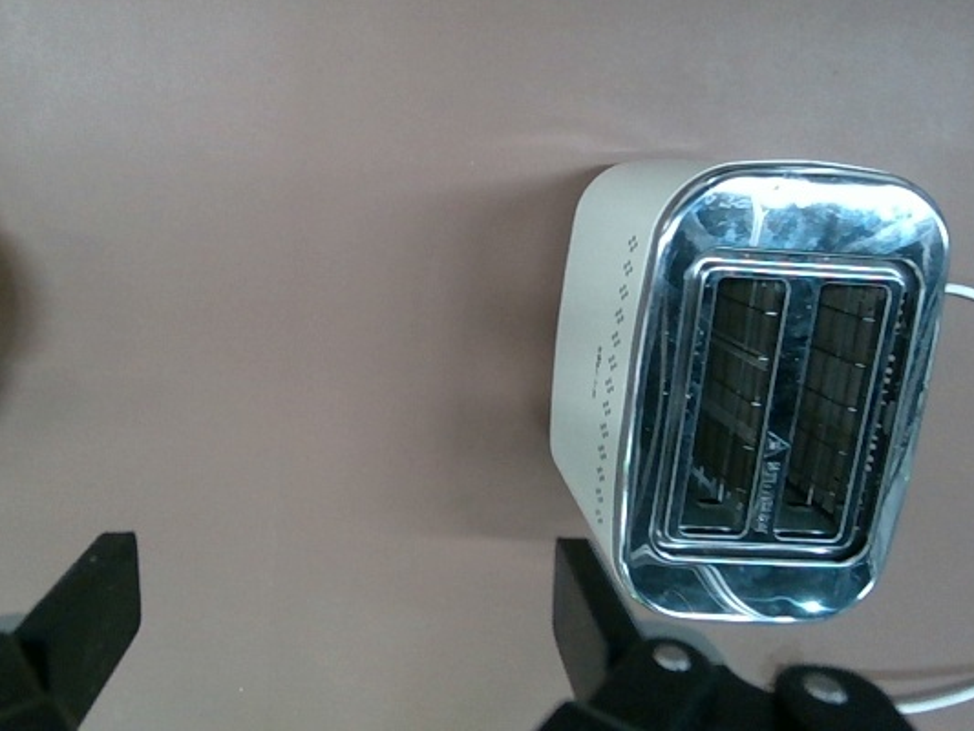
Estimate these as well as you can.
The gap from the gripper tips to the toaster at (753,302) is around 28.2cm.
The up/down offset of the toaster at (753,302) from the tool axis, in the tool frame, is 3.3cm up.
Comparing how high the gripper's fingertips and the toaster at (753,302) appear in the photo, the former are lower.
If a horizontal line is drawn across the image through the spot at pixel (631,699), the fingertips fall above it.
